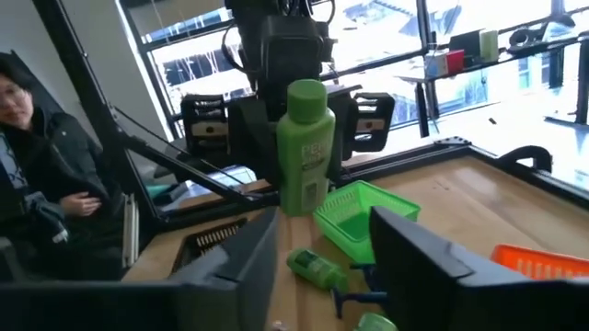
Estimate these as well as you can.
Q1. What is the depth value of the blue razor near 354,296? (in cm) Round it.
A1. 33 cm

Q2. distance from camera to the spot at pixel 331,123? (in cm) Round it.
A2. 18 cm

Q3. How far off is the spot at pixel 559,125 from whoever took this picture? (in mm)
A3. 2793 mm

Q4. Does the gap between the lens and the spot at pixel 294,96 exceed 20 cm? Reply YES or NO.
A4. NO

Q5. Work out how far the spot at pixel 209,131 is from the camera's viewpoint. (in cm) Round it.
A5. 25 cm

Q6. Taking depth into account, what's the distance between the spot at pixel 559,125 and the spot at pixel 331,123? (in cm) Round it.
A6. 359 cm

